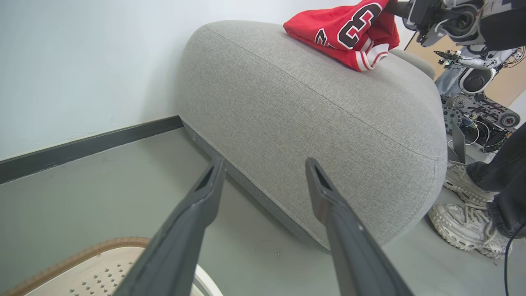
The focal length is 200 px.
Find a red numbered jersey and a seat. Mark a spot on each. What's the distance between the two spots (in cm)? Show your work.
Red numbered jersey: pixel (341, 32), depth ≈ 32.7 cm
Seat: pixel (308, 103), depth ≈ 29.8 cm
Gap across the image ≈ 14.4 cm
Depth gap = 32.7 - 29.8 = 2.9 cm
Straight-line distance = sqrt(gap across the image^2 + depth gap^2) = sqrt(14.4^2 + 2.9^2) = 14.7 cm
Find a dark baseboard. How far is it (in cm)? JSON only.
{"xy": [81, 146], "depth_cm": 42.5}
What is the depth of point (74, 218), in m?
0.338
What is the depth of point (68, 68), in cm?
33.0
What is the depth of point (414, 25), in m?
0.294
